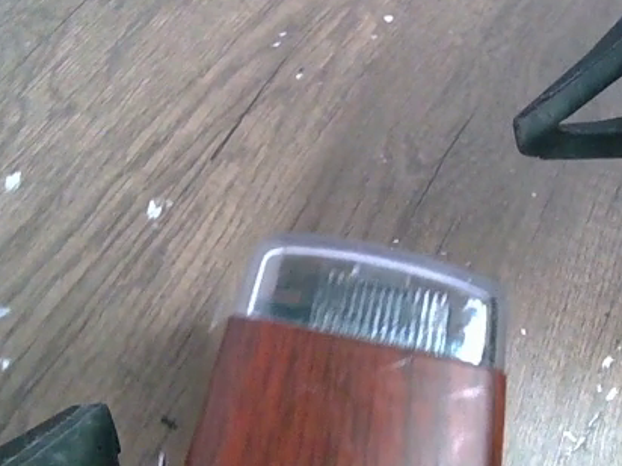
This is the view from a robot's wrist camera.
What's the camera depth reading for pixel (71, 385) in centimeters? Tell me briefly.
Seen from the camera, pixel (71, 385) lies at a depth of 26.1 centimetres.
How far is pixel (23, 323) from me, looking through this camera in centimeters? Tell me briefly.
Pixel (23, 323) lies at roughly 27.0 centimetres from the camera.
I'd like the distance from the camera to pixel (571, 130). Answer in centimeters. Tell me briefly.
In this image, the depth of pixel (571, 130) is roughly 19.0 centimetres.
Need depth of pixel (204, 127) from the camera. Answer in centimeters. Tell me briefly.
The distance from the camera to pixel (204, 127) is 31.3 centimetres.
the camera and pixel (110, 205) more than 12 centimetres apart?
yes
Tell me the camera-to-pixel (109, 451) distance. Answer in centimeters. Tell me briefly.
The z-distance from the camera to pixel (109, 451) is 9.9 centimetres.
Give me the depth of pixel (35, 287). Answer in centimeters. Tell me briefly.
The distance from the camera to pixel (35, 287) is 27.6 centimetres.
